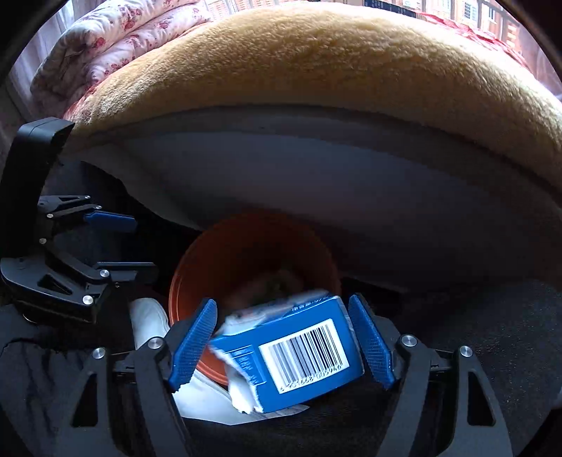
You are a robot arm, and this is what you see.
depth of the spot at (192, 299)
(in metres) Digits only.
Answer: 0.310
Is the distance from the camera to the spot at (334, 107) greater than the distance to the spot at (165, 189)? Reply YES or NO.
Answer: NO
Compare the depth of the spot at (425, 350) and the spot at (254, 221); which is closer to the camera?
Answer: spot at (425, 350)
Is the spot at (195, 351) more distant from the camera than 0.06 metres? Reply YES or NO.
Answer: YES
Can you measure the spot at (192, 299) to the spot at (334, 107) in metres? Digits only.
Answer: 0.314
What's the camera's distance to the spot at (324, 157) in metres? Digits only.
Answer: 0.154
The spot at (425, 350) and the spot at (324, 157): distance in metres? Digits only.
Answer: 0.143
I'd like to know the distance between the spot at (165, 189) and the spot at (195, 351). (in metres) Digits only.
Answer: 0.394
